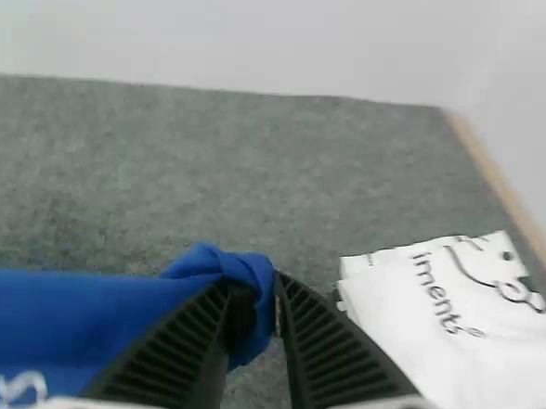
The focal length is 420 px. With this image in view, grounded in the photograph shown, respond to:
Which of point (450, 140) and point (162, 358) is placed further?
point (450, 140)

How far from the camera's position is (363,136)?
0.514 meters

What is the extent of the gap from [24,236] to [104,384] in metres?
0.325

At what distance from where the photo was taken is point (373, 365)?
0.088 meters

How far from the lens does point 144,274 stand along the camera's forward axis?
0.346 meters

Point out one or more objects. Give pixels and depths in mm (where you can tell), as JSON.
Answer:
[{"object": "table", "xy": [169, 160], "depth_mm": 431}, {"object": "folded white shirt", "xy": [447, 308], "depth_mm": 323}, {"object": "blue cloth", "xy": [219, 272]}]

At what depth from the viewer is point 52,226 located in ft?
1.202

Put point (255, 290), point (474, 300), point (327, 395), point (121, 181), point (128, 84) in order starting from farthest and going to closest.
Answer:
point (128, 84) → point (121, 181) → point (474, 300) → point (255, 290) → point (327, 395)

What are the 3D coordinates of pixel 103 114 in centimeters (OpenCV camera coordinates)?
(-18.1, -9.6, 45.6)

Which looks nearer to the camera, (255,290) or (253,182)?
(255,290)

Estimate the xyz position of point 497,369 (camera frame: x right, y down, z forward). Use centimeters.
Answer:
(16.3, 12.0, 30.0)

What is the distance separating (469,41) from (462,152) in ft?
0.534

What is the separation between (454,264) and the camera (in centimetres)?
35.7

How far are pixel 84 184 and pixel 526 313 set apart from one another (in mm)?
410

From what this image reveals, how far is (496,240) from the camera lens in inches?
15.98

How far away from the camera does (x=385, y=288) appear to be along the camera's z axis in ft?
1.063

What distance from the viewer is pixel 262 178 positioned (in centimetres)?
43.8

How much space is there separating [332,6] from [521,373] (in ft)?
1.378
